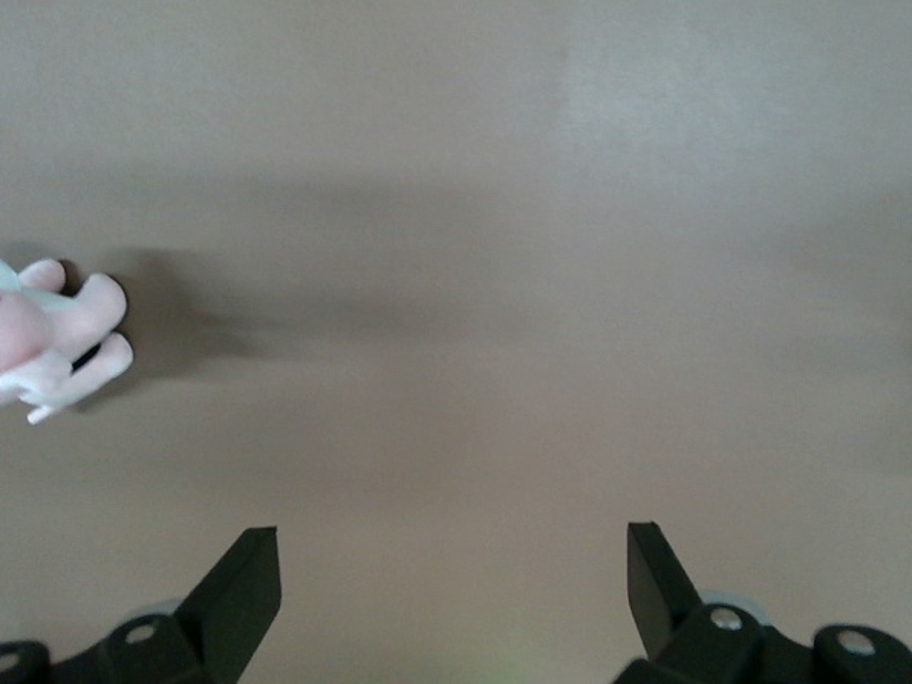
how much do we shift the wrist sideways to center the fingers on the small pale pink-and-white plush puppy
Round it.
Answer:
Left by 13 inches.
How far ahead of the fingertips, along the gripper's axis, is the small pale pink-and-white plush puppy? Round it.
Answer:
11 inches.
